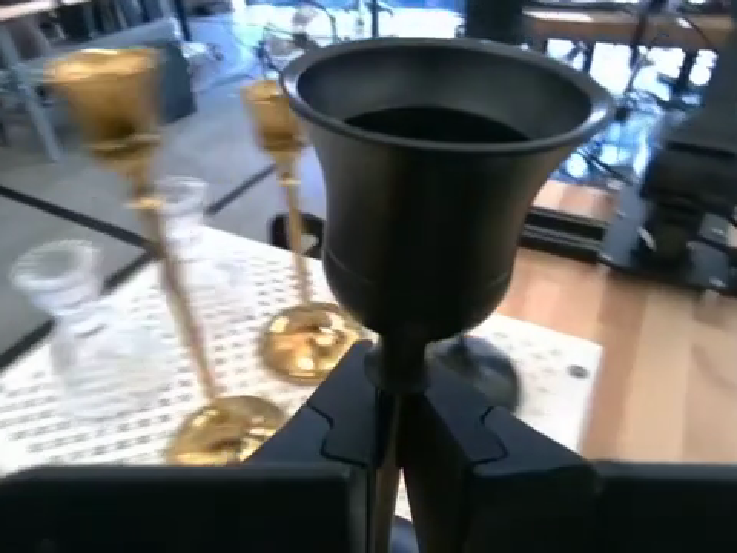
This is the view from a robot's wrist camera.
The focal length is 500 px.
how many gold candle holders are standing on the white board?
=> there are two gold candle holders.
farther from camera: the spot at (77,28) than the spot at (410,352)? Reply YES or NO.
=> YES.
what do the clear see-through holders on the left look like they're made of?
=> clear glass
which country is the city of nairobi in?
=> kenya
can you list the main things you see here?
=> i see a black cup-shaped candle holder in a gripper, two gold candle holders, clear glass holders, a white board with a dotted pattern and a wooden surface.
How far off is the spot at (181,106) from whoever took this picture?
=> Relative to the camera, the spot at (181,106) sits at a depth of 3407 mm.
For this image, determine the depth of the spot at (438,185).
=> The distance between the camera and the spot at (438,185) comes out to 63 mm.
